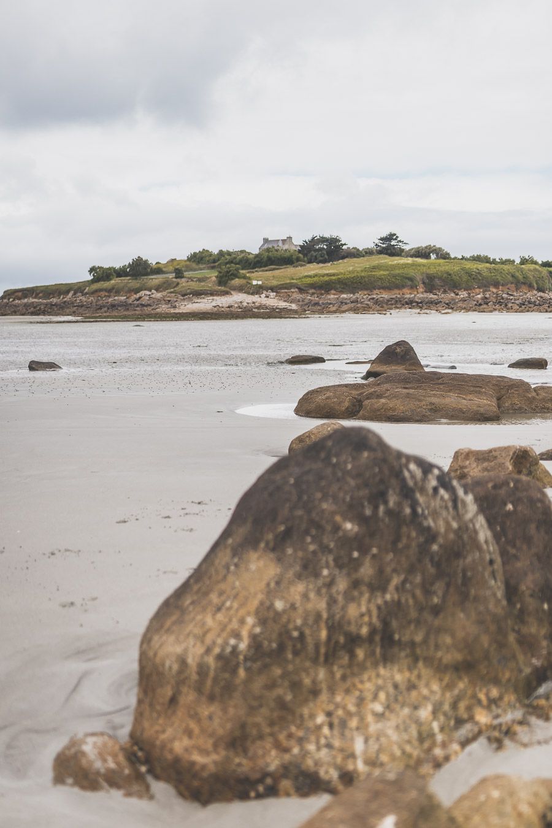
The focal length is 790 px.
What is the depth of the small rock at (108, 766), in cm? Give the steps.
Edges: (52, 771), (150, 785)
True size ~ 29.6 cm
Size in pixels = sqrt((150 - 52)**2 + (785 - 771)**2) = 99 px
Distance from the camera = focal length * true size / size in pixels = 790 * 29.6 / 99 = 236.2 cm
